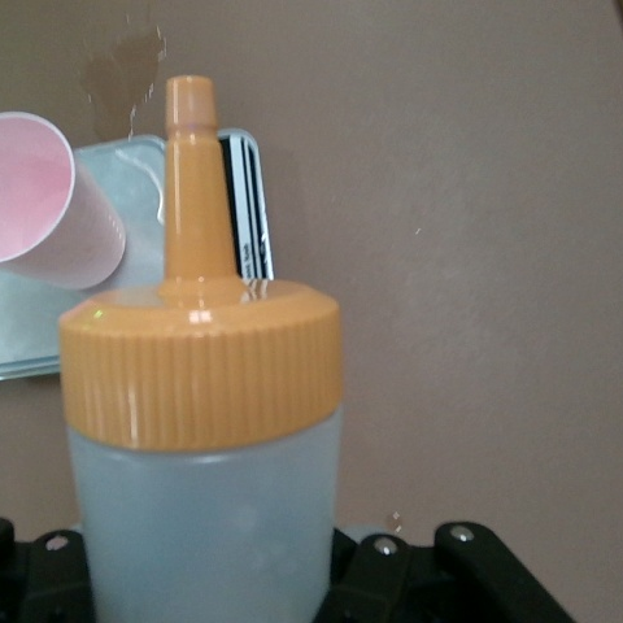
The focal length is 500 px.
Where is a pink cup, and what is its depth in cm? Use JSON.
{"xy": [12, 204], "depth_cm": 28.6}
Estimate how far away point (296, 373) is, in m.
0.079
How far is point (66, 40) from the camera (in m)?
0.409
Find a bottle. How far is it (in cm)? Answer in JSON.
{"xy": [203, 379], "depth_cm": 7.1}
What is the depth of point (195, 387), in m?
0.071
